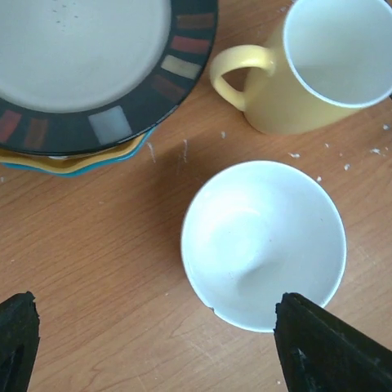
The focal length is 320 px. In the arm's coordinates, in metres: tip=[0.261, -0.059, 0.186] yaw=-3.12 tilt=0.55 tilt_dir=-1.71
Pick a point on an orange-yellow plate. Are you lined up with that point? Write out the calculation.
Orange-yellow plate: at (69, 162)
Spot straight below the gripper: (137, 261)
Gap right in the picture ≈ -0.049 m
Gap up in the picture ≈ 0.074 m
Picture right, in the arm's axes = (cos(yaw), sin(yaw)) = (cos(-3.12), sin(-3.12)) = (-1.000, -0.022)
Picture up, in the arm's axes = (-sin(yaw), cos(yaw)) = (0.022, -1.000)
Move = gap right * picture right + gap up * picture up = -0.049 * (-1.000, -0.022) + 0.074 * (0.022, -1.000) = (0.051, -0.073) m
Goal = tip + move = (0.261, -0.059) + (0.051, -0.073) = (0.312, -0.132) m
Length of the move = sqrt(0.051^2 + (-0.073)^2) = 0.089 m
Lined up (within 0.02 m)? 0.089 >= 0.02, so no
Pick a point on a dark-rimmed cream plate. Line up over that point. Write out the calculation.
Dark-rimmed cream plate: at (57, 57)
Spot straight below the gripper: (137, 261)
Gap right in the picture ≈ -0.059 m
Gap up in the picture ≈ 0.150 m
Picture right, in the arm's axes = (cos(yaw), sin(yaw)) = (cos(-3.12), sin(-3.12)) = (-1.000, -0.022)
Picture up, in the arm's axes = (-sin(yaw), cos(yaw)) = (0.022, -1.000)
Move = gap right * picture right + gap up * picture up = -0.059 * (-1.000, -0.022) + 0.150 * (0.022, -1.000) = (0.062, -0.149) m
Goal = tip + move = (0.261, -0.059) + (0.062, -0.149) = (0.323, -0.208) m
Length of the move = sqrt(0.062^2 + (-0.149)^2) = 0.161 m
Lined up before the move (within 0.02 m)? 0.161 >= 0.02, so no
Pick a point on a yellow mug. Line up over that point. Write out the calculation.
Yellow mug: at (319, 74)
Spot straight below the gripper: (137, 261)
Gap right in the picture ≈ 0.148 m
Gap up in the picture ≈ 0.153 m
Picture right, in the arm's axes = (cos(yaw), sin(yaw)) = (cos(-3.12), sin(-3.12)) = (-1.000, -0.022)
Picture up, in the arm's axes = (-sin(yaw), cos(yaw)) = (0.022, -1.000)
Move = gap right * picture right + gap up * picture up = 0.148 * (-1.000, -0.022) + 0.153 * (0.022, -1.000) = (-0.145, -0.156) m
Goal = tip + move = (0.261, -0.059) + (-0.145, -0.156) = (0.116, -0.215) m
Length of the move = sqrt((-0.145)^2 + (-0.156)^2) = 0.213 m
Lined up before the move (within 0.02 m)? 0.213 >= 0.02, so no
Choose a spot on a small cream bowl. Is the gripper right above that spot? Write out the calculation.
Small cream bowl: at (261, 241)
Spot straight below the gripper: (137, 261)
Gap right in the picture ≈ 0.107 m
Gap up in the picture ≈ 0.017 m
Picture right, in the arm's axes = (cos(yaw), sin(yaw)) = (cos(-3.12), sin(-3.12)) = (-1.000, -0.022)
Picture up, in the arm's axes = (-sin(yaw), cos(yaw)) = (0.022, -1.000)
Move = gap right * picture right + gap up * picture up = 0.107 * (-1.000, -0.022) + 0.017 * (0.022, -1.000) = (-0.107, -0.019) m
Goal = tip + move = (0.261, -0.059) + (-0.107, -0.019) = (0.154, -0.078) m
Length of the move = sqrt((-0.107)^2 + (-0.019)^2) = 0.109 m
Lined up (within 0.02 m)? 0.109 >= 0.02, so no
